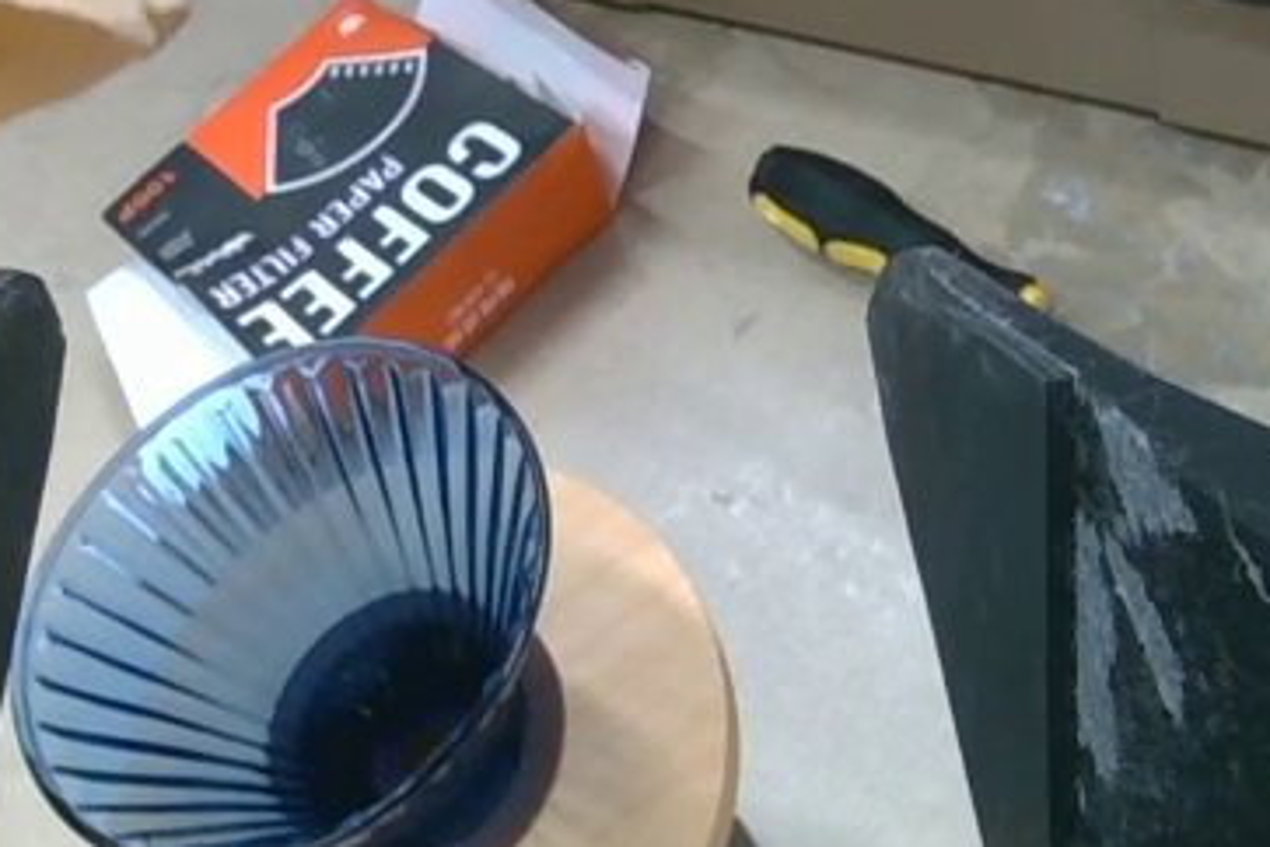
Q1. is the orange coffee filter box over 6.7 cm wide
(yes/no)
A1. Yes

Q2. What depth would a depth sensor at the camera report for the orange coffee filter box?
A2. About 51.6 cm

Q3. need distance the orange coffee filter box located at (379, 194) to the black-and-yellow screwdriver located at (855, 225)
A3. About 15.6 cm

